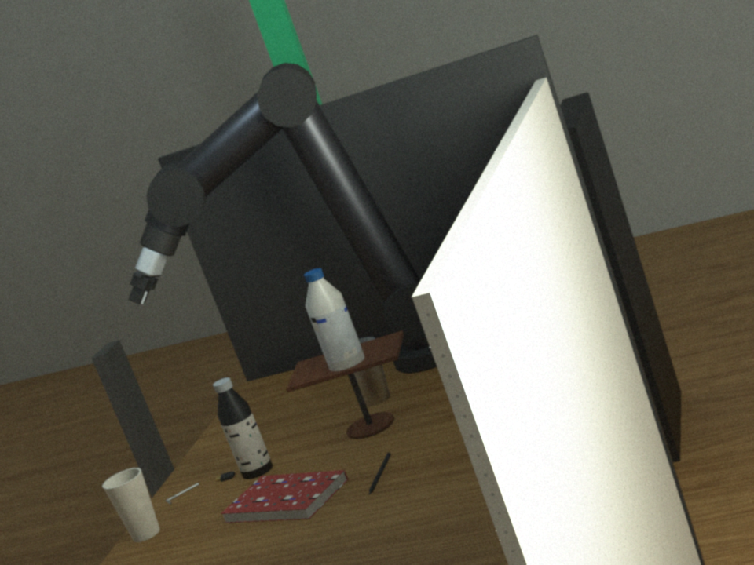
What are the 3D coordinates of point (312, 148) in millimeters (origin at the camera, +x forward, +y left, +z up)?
(2322, 115, 238)

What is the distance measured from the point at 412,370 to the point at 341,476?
1.366 feet

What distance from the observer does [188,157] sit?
2361 mm

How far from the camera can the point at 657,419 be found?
260.8cm

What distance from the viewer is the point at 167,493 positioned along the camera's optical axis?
89.47 inches

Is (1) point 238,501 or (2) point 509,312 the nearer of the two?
(2) point 509,312

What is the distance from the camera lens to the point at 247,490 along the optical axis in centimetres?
210.6

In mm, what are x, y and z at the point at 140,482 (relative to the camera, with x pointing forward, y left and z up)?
(2092, 378, -320)

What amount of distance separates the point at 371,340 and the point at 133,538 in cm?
51.3

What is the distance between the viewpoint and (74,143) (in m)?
6.129

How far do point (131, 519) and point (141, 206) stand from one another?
13.687 feet

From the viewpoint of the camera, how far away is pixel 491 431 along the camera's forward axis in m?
1.406

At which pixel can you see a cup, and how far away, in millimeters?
[133, 503], 2083 millimeters

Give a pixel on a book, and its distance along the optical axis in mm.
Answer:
[285,497], 2026 mm

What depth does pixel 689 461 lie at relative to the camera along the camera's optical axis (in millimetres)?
3370

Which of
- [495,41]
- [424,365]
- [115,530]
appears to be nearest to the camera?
[424,365]

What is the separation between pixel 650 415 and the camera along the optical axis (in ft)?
8.305

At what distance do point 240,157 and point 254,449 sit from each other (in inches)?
20.84

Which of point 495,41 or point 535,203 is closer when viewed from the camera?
point 535,203
